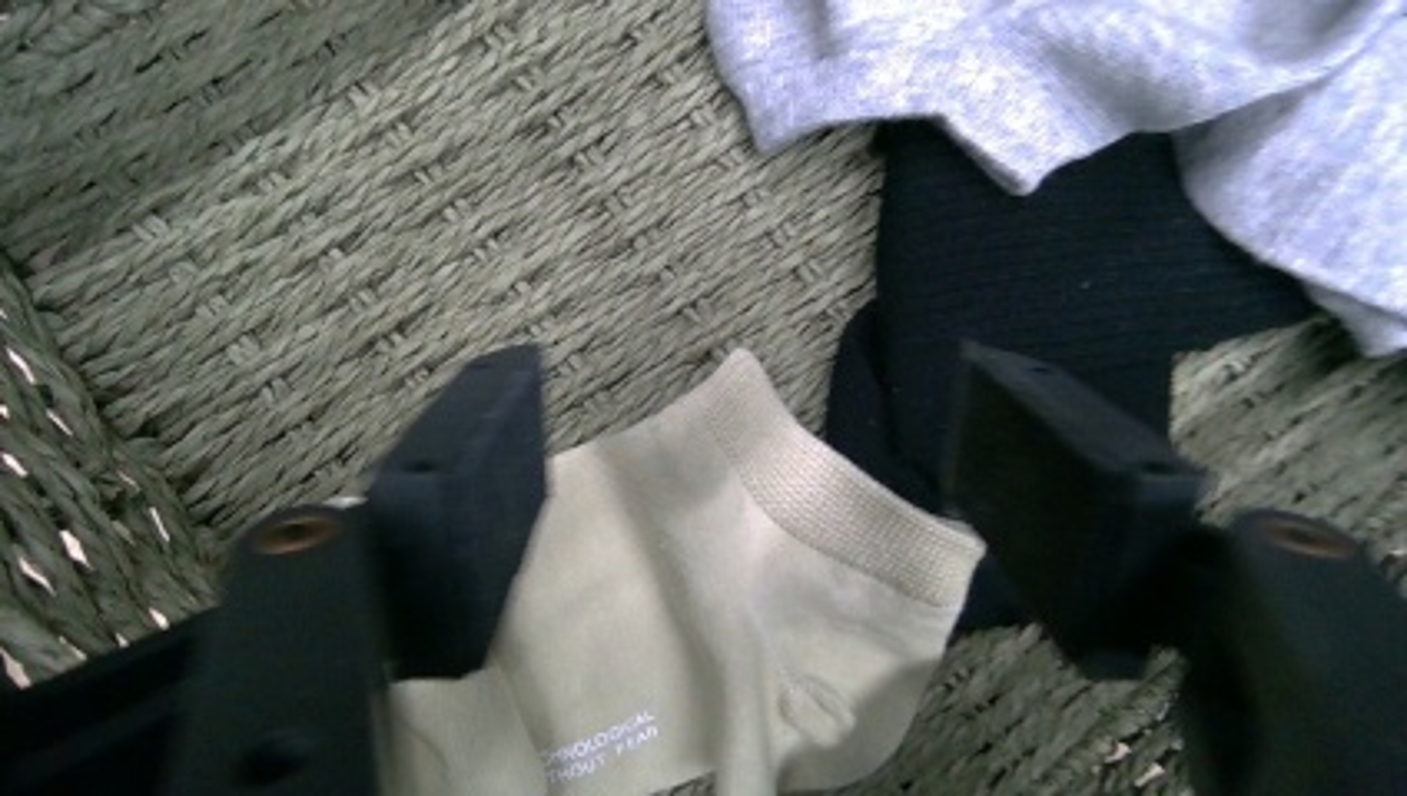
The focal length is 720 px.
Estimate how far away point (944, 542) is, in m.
0.14
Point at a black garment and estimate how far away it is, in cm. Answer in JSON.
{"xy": [1083, 273], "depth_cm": 14.9}
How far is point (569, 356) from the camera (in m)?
0.16
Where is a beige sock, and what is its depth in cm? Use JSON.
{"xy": [741, 588], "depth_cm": 14.6}
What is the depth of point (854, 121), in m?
0.14
